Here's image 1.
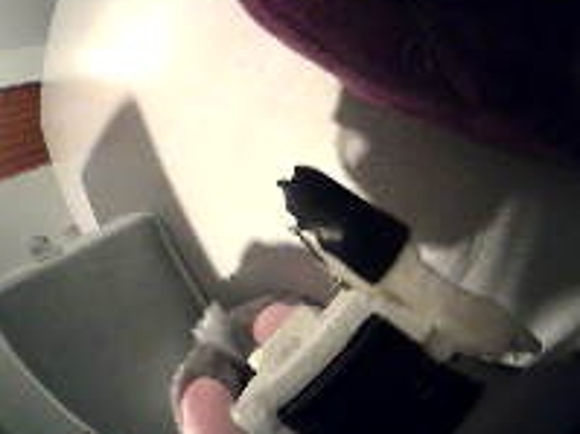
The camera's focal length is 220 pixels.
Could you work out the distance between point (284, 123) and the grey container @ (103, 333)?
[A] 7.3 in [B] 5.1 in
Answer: [A]
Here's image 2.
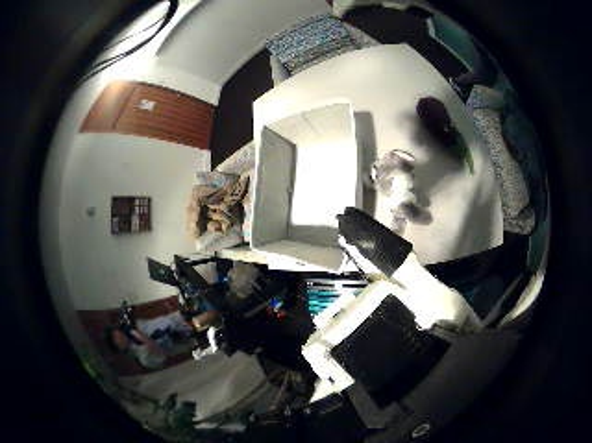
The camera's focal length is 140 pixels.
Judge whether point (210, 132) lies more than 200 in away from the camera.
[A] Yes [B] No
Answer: [B]
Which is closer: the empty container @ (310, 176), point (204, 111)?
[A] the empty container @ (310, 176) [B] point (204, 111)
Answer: [A]
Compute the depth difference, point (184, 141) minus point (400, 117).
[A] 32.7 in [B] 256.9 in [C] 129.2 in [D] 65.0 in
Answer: [D]
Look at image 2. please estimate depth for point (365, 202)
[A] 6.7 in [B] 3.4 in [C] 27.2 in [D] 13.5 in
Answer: [D]
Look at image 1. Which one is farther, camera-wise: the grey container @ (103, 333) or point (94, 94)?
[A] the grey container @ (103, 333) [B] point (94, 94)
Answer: [B]
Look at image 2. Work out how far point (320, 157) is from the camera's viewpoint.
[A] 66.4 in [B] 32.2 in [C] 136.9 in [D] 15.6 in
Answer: [D]
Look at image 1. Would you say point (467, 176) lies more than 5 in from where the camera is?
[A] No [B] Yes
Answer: [A]
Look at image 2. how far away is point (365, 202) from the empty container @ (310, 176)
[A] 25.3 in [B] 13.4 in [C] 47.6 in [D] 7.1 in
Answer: [D]
